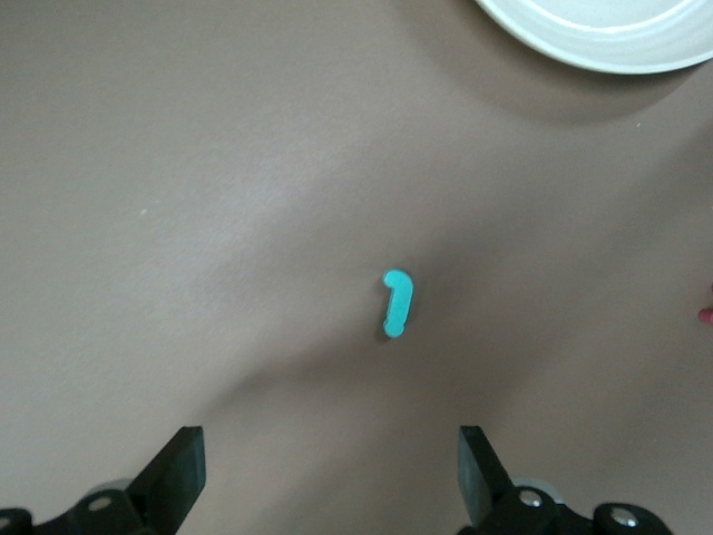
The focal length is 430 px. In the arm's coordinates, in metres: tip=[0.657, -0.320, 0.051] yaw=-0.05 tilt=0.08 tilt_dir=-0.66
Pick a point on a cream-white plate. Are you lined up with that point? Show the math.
Cream-white plate: at (607, 36)
Going straight down, the gripper lands at: (332, 376)
Offset right in the picture ≈ 0.141 m
Offset up in the picture ≈ 0.168 m
Picture right, in the arm's axes = (cos(yaw), sin(yaw)) = (cos(-0.05), sin(-0.05)) = (0.999, -0.050)
Picture up, in the arm's axes = (-sin(yaw), cos(yaw)) = (0.050, 0.999)
Move = offset right · picture right + offset up · picture up = 0.141 · (0.999, -0.050) + 0.168 · (0.050, 0.999) = (0.149, 0.161) m
Goal = tip + move = (0.657, -0.320) + (0.149, 0.161) = (0.806, -0.159) m
Length of the move = √(0.149² + 0.161²) = 0.219 m
Lined up (within 0.02 m)? 0.219 ≥ 0.02, so no
